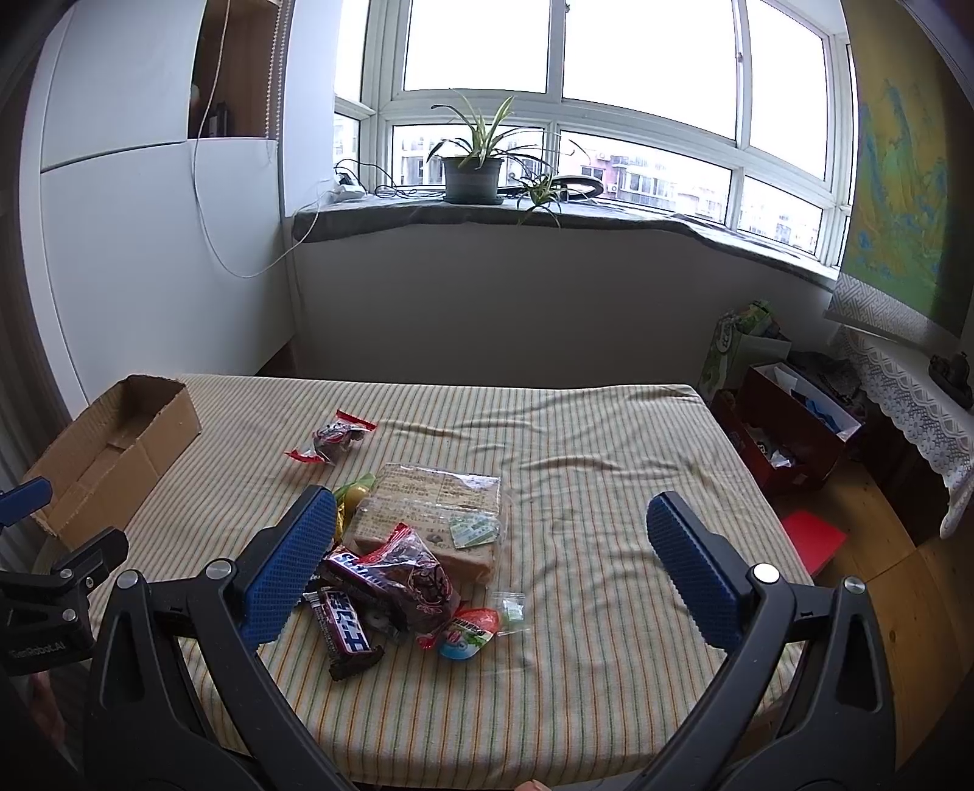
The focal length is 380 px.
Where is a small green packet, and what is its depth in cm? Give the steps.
Position in the image: (475, 528)
Opposite edges: (451, 533), (499, 524)
Size in pixels = √((499 − 451)² + (533 − 524)²) = 49 px
Actual size ≈ 3.4 cm
Depth = focal length × actual size ÷ size in pixels = 380 × 3.4 ÷ 49 = 26.4 cm
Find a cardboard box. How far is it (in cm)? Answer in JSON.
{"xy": [769, 407], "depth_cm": 64.4}
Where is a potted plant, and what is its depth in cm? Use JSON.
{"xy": [472, 177], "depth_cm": 74.5}
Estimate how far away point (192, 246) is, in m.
0.458
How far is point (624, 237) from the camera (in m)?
0.729
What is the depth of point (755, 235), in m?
1.341
